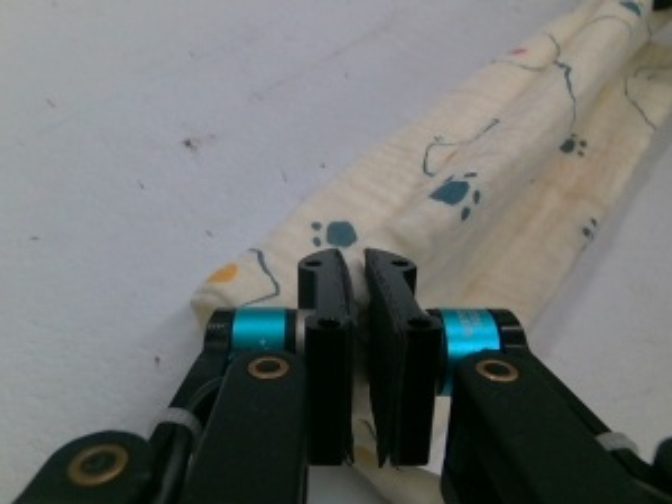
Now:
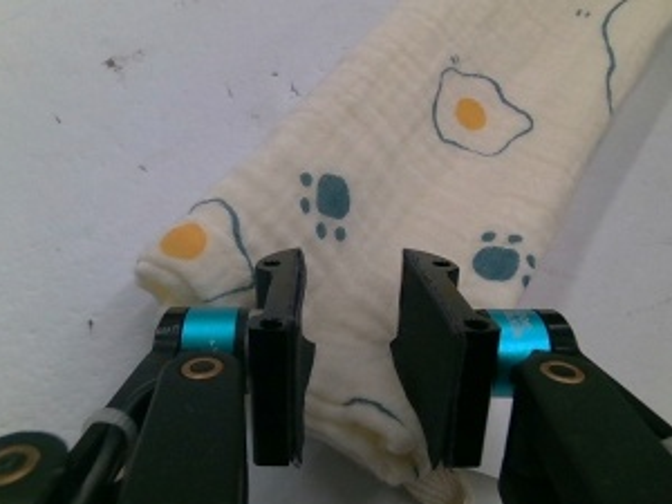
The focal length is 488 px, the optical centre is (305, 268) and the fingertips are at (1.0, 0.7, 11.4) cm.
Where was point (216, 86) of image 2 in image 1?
[274, 171]
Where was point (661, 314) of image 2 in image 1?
[642, 403]
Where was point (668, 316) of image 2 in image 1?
[648, 406]
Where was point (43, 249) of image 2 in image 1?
[122, 293]
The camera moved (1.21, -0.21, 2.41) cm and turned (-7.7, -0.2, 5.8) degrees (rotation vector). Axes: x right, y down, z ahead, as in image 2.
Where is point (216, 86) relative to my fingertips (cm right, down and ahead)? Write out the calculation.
In image 1: (274, 171)
Lens distortion: small
Without the rotation = (274, 171) rotated by (7.7, 0.2, -5.8) degrees = (261, 104)
Disparity in x = 261 - 216 = 45 px
Pixels from centre = 261 - 305 = -44 px
Depth = (focal length * move right - pixels from centre * move ahead) / disparity = (488 * 1.21 - (-44) * 2.41) / 45 = (590.48 - (-106.04)) / 45 = 696.52 / 45 = 15.5 cm
Right of the camera = (x - centre x) * depth / focal length = (216 - 305) * 15.5 / 488 = -2.8 cm
Down from the camera = (y - centre y) * depth / focal length = (86 - 268) * 15.5 / 488 = -5.8 cm
Offset = (right, down, depth) - fingertips = (-2.8, -5.8, 15.5) - (1.0, 0.7, 11.4) = (-3.8, -6.5, 4.1) cm
Would closing now pinch that exact spot? no
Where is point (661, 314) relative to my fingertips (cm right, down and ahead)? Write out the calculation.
In image 1: (642, 403)
Lens distortion: small
Without the rotation = (642, 403) rotated by (7.7, 0.2, -5.8) degrees = (645, 301)
Disparity in x = 645 - 661 = -16 px
Pixels from centre = 645 - 305 = 340 px
Depth = (focal length * move right - pixels from centre * move ahead) / disparity = (488 * 1.21 - 340 * 2.41) / (-16) = (590.48 - 819.4) / (-16) = -228.92 / (-16) = 14.3 cm
Right of the camera: about 10.6 cm
Down from the camera: about 1.4 cm
Offset = (right, down, depth) - fingertips = (10.6, 1.4, 14.3) - (1.0, 0.7, 11.4) = (9.6, 0.7, 2.9) cm
Would closing now pinch that exact spot? no
